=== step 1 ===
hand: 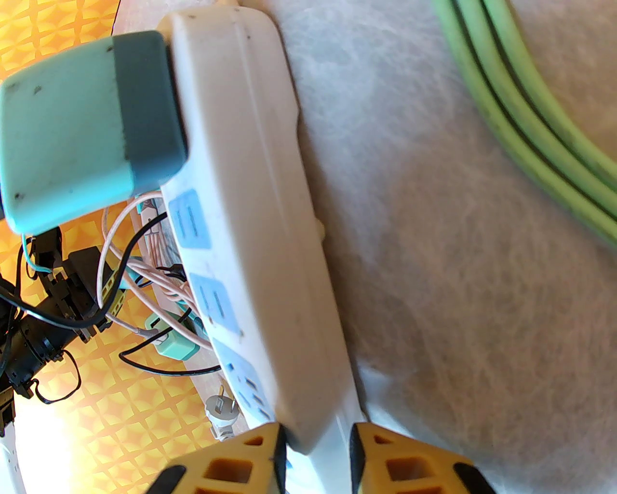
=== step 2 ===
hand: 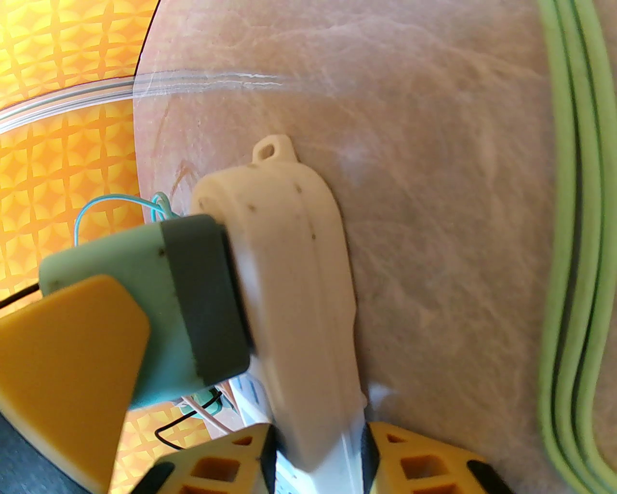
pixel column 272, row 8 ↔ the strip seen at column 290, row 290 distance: 10.1 centimetres
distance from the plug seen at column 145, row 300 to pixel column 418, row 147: 6.6 centimetres
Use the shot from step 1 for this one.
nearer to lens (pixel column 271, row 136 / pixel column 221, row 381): pixel column 271, row 136
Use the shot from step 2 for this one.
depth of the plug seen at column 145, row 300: 6.1 centimetres
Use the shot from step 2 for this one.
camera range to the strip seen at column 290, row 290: 7.3 centimetres
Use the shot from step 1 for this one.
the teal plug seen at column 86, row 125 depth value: 4.8 centimetres
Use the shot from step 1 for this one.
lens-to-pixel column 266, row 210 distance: 6.8 centimetres
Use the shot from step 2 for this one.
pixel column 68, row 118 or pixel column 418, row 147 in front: pixel column 418, row 147
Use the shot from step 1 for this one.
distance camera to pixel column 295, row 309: 7.6 centimetres
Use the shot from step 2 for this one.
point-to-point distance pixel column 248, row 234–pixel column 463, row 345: 5.3 centimetres
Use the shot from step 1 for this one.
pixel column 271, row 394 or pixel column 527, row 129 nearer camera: pixel column 527, row 129
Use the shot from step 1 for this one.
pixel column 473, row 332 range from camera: 6.2 centimetres
